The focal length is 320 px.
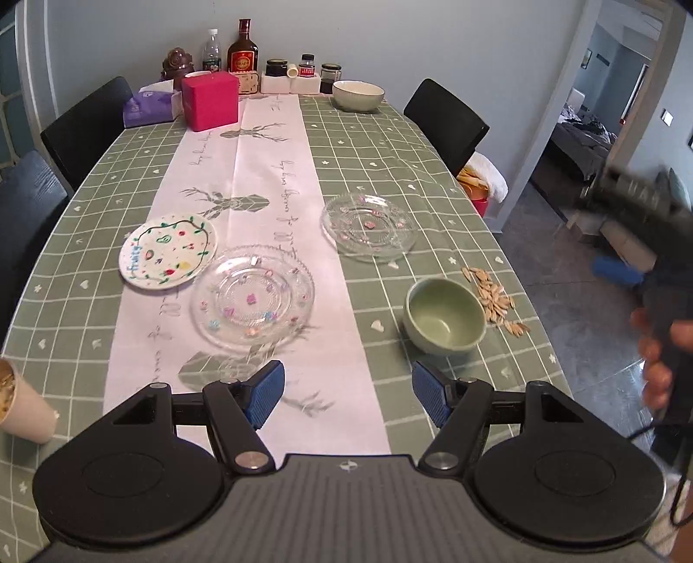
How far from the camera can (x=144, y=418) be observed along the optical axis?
2.96 inches

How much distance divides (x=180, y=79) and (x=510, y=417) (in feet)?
3.187

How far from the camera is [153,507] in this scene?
4.0 cm

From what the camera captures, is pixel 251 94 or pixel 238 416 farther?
pixel 251 94

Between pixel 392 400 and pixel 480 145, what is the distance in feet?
4.252

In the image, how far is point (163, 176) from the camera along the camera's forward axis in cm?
50.3

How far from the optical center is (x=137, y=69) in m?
0.696

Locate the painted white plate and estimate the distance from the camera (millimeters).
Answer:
(168, 250), 388 millimeters

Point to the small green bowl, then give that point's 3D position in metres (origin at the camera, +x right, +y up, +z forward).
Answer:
(443, 315), at (0.119, -0.033, 0.386)

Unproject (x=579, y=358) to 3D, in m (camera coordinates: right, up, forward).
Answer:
(1.195, -0.359, 1.319)

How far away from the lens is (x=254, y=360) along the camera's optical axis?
32.1 centimetres

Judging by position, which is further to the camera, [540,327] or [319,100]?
[319,100]

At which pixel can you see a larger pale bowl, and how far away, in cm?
[358,95], 74.0 cm

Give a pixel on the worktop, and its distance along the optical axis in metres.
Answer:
(390, 143), 0.695 metres

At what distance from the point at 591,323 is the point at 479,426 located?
200.2 cm

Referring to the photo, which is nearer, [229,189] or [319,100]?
[229,189]

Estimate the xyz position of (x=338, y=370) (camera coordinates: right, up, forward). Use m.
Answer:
(-0.008, -0.084, 0.330)

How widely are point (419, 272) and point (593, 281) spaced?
205.4 cm

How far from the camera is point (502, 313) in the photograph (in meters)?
0.416

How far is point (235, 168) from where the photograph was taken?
1.766 ft

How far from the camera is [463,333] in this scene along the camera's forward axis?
1.188ft

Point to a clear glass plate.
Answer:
(252, 297)
